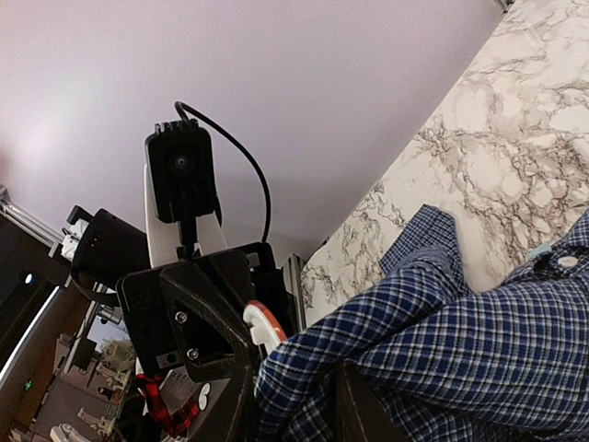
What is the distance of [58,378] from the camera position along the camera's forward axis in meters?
2.495

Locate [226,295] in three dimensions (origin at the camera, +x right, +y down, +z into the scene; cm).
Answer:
(-2.8, 3.5, 14.2)

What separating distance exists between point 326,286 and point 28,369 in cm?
466.9

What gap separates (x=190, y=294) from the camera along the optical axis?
0.138m

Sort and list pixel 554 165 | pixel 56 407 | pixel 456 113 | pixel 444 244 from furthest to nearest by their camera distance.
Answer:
pixel 56 407
pixel 456 113
pixel 444 244
pixel 554 165

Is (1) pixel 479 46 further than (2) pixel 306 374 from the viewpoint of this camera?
Yes

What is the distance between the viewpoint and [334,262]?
0.531 m

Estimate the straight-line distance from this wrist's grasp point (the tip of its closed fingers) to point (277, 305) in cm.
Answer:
10.7

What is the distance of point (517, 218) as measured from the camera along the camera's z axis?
25.5 cm

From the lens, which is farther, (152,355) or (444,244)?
(444,244)

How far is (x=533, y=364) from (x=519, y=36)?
50.3 centimetres

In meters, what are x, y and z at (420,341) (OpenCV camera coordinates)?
(0.040, 0.037, 0.086)

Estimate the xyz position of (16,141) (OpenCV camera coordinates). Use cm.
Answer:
(-62.5, -17.9, 53.1)

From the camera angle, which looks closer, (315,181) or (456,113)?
(456,113)

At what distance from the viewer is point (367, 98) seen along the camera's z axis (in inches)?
21.61

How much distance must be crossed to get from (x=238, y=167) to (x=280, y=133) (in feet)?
0.334

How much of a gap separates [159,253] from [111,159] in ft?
1.645

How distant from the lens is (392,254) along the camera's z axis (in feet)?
1.312

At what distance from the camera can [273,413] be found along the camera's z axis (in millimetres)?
77

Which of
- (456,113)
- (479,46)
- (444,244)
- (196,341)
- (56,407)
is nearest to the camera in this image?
(196,341)

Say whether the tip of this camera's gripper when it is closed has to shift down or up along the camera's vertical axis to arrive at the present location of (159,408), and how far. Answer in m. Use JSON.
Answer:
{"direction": "down", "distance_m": 0.443}

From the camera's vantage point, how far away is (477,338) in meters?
0.088

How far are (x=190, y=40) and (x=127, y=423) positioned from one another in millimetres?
3303

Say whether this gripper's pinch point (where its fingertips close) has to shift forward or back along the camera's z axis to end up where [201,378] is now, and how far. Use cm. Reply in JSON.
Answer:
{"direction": "forward", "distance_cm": 5.5}

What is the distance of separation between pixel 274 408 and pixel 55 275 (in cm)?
95.5

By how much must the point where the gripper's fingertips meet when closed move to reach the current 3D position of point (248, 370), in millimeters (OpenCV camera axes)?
(-12, -8, -9)

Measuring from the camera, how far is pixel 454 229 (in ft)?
1.070
